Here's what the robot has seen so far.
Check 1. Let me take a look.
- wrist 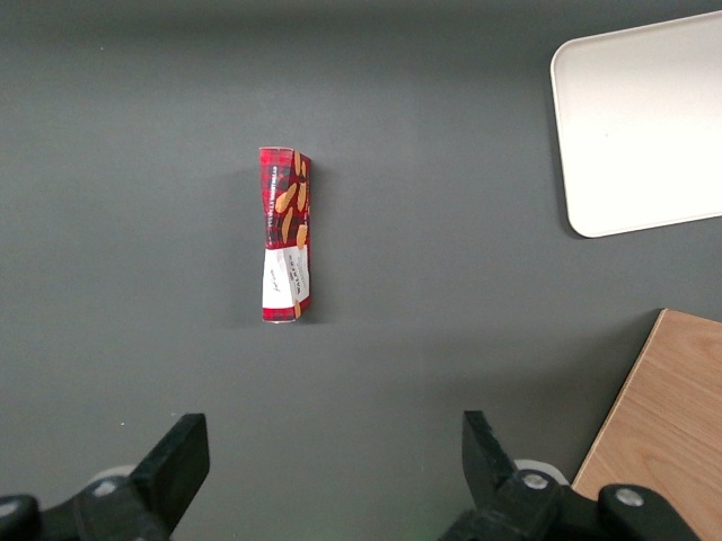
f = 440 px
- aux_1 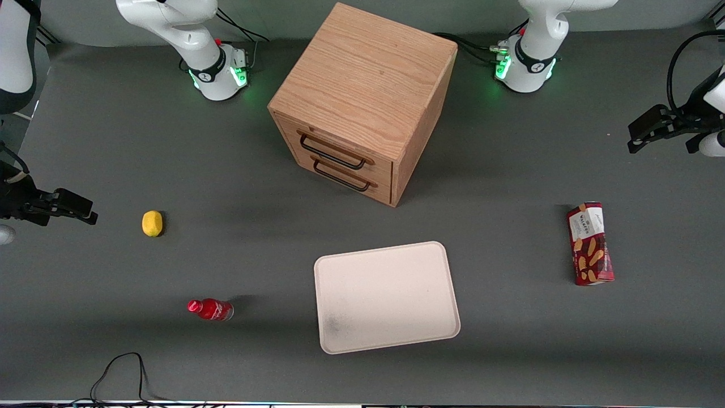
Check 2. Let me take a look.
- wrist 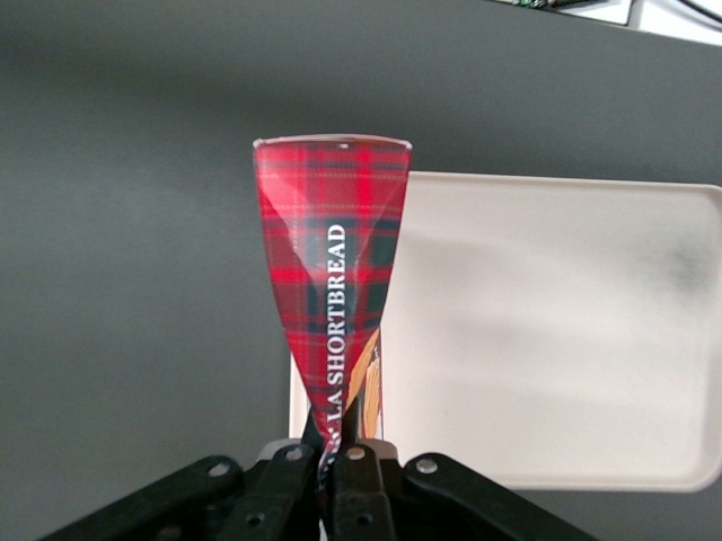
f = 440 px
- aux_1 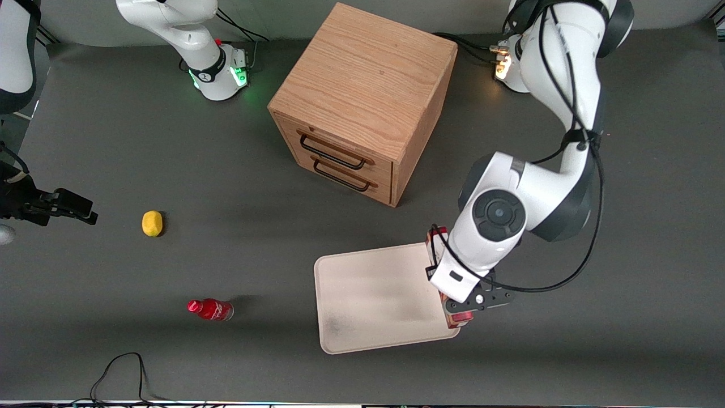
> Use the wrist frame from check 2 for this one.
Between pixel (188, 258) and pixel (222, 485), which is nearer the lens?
pixel (222, 485)
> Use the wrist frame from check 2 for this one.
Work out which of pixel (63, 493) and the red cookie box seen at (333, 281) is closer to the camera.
red cookie box seen at (333, 281)
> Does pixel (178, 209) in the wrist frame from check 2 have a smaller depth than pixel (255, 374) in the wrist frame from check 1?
Yes.
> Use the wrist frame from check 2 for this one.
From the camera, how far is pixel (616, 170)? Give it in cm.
37.3
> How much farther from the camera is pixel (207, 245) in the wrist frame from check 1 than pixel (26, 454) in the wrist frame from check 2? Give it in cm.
25.9
